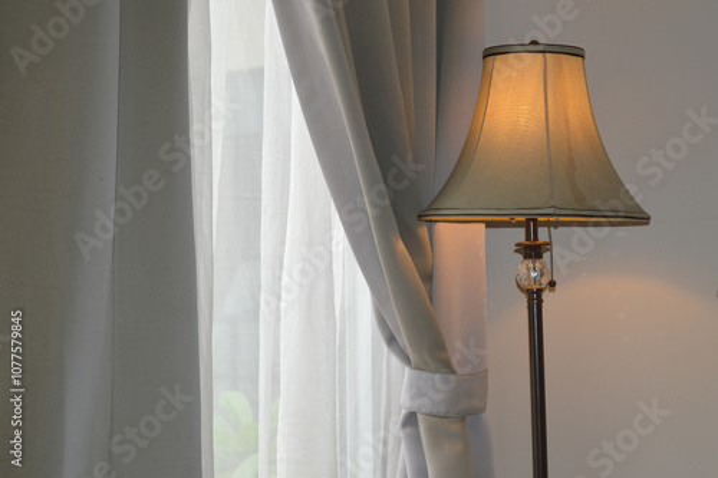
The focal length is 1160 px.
[request] The lampshade @ (534, 145) and the fabric sash tieback @ (444, 394): distance? Measure in m. No need to be exact. Digits only.
[reply] 0.5
